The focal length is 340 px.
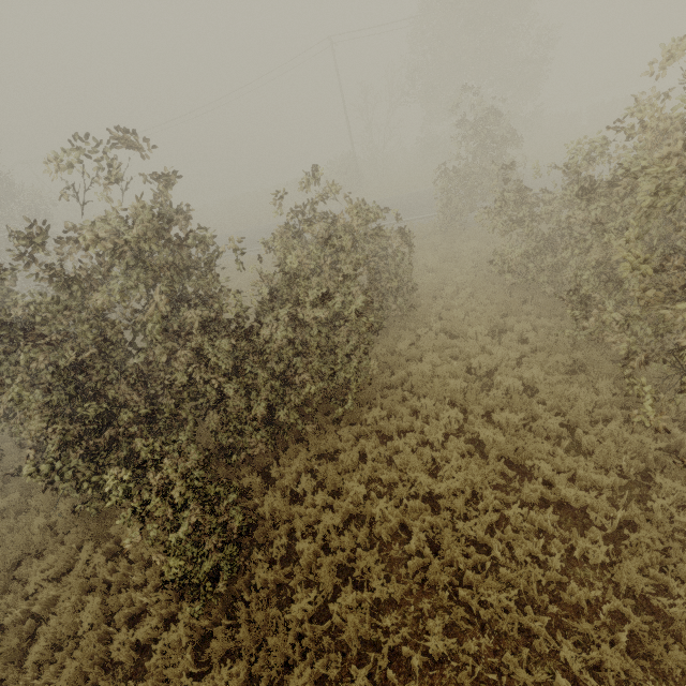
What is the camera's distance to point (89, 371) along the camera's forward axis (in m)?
6.90

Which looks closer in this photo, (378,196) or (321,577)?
(321,577)

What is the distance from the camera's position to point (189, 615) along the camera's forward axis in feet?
19.7

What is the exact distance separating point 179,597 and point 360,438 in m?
4.90

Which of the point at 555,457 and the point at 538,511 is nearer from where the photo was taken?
the point at 538,511

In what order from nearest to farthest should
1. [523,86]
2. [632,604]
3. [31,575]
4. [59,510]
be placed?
1. [632,604]
2. [31,575]
3. [59,510]
4. [523,86]

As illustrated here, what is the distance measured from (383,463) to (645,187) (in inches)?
273

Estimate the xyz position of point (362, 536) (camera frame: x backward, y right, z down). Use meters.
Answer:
(-6.70, 0.39, 3.78)

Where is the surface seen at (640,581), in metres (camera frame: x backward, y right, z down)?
(-5.04, 4.37, 3.50)

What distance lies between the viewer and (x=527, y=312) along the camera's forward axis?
11.3 meters

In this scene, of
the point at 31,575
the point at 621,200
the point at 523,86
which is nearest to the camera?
the point at 621,200

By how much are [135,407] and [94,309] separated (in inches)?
90.3

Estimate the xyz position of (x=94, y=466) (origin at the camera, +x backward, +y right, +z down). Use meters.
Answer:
(-7.36, -5.33, 2.66)

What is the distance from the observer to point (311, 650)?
5652mm

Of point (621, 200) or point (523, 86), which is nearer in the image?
point (621, 200)

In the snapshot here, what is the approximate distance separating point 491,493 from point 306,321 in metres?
5.58

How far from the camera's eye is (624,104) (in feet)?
98.2

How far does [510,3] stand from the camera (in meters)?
22.7

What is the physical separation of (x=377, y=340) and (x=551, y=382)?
5.59 metres

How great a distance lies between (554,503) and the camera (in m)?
6.51

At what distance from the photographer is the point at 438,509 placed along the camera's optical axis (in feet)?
22.9

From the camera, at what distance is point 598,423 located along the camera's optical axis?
7293mm
